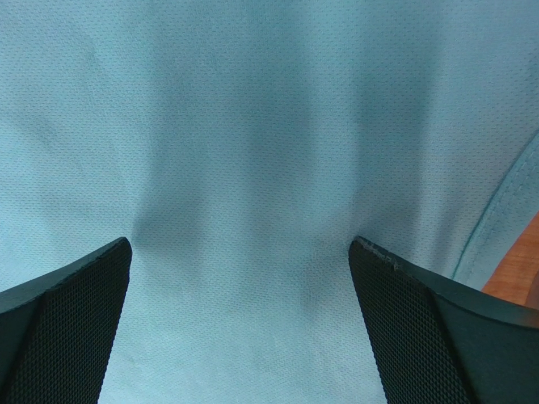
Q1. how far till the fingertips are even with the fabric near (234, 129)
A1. 0.027 m

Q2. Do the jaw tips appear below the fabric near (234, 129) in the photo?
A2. yes

